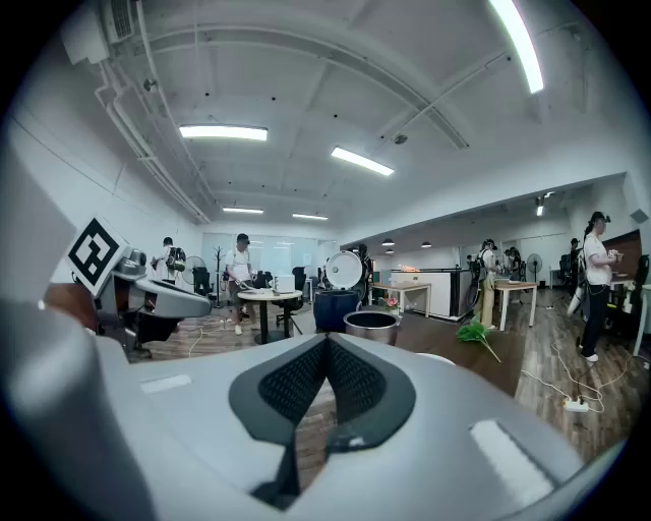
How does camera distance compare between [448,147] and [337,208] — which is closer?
[448,147]

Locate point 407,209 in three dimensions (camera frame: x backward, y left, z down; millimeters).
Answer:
(-3455, -1947, -1234)

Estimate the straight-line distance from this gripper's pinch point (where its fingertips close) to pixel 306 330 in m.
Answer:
0.794

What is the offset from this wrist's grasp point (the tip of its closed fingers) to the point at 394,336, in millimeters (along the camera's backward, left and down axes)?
(-413, -255, 241)

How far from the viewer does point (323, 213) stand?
246.13 inches

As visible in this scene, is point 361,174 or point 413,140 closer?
point 413,140

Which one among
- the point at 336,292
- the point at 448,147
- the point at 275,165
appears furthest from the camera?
the point at 275,165

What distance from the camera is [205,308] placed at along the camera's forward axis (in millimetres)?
151

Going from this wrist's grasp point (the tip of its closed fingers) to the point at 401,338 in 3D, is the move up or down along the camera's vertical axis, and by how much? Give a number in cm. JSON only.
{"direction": "down", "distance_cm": 33.7}

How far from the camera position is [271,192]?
15.623ft

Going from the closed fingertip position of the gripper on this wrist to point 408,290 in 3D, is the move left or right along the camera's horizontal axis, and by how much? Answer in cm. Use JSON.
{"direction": "right", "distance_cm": 143.6}

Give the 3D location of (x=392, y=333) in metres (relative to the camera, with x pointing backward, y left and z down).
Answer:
(-0.506, -0.232, 0.273)

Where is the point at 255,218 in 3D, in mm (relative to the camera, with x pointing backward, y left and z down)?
(-5587, 2869, -1599)

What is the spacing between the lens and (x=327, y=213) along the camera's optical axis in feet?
20.612

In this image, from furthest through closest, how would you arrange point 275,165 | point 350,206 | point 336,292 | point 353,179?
point 350,206, point 353,179, point 275,165, point 336,292

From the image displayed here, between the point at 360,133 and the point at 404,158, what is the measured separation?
3.904ft

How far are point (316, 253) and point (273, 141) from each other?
4.411 metres

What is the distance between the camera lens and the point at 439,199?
8.708 ft

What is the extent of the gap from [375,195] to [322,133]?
251.0 cm

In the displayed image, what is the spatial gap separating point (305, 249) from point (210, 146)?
15.421 feet

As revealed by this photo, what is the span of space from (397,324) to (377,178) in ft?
14.383

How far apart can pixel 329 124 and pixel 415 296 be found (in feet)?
12.855

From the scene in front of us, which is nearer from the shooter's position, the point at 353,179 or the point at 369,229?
the point at 353,179

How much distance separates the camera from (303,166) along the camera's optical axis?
361.5 centimetres

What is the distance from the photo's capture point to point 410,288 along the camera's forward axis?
8.398 ft

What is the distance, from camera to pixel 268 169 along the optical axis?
3.674 meters

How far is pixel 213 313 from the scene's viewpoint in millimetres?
3091
